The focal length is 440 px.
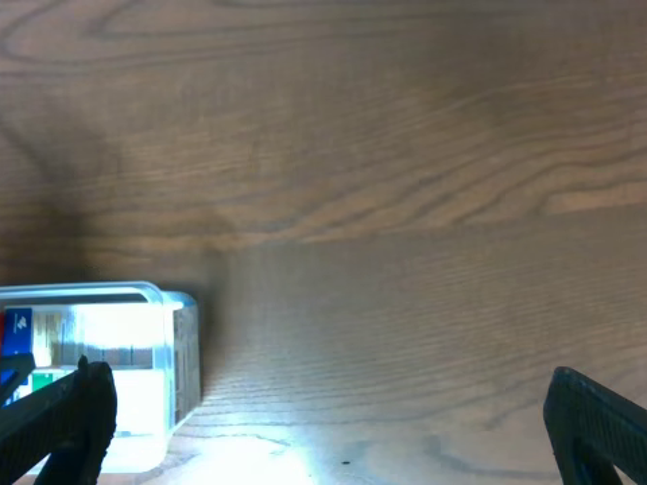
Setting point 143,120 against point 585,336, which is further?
point 143,120

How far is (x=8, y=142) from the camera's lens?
449 millimetres

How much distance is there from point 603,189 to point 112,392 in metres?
0.411

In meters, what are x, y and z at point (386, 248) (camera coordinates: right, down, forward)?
(0.057, 0.005, 0.394)

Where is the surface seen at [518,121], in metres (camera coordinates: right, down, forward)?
(0.176, -0.109, 0.390)

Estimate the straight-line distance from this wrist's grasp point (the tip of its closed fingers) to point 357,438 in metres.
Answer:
0.320

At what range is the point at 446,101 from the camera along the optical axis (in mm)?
399

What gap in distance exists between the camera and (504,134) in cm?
39.1

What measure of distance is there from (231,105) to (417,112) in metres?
0.178

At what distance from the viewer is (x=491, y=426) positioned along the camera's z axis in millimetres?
370

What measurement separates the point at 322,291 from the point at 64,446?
0.319 meters

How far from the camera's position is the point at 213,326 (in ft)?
1.333

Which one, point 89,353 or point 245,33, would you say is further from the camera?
point 245,33

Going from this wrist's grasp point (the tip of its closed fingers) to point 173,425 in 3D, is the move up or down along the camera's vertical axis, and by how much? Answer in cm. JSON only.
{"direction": "down", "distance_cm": 10.5}

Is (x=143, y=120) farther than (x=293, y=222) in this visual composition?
Yes

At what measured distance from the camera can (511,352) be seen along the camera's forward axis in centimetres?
37.3

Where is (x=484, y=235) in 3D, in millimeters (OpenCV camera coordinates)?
(143, -7, 385)

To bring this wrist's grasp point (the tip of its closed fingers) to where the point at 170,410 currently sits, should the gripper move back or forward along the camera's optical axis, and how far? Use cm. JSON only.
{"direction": "forward", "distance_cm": 23.8}

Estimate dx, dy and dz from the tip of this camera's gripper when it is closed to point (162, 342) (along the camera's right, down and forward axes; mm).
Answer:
(-126, 44, 246)

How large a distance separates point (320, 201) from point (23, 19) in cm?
37.4

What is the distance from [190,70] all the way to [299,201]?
0.568 feet

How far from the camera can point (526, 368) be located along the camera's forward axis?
14.60 inches

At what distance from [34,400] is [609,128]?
17.66 inches

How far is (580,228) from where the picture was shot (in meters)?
0.376

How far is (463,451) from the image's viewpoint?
14.61 inches
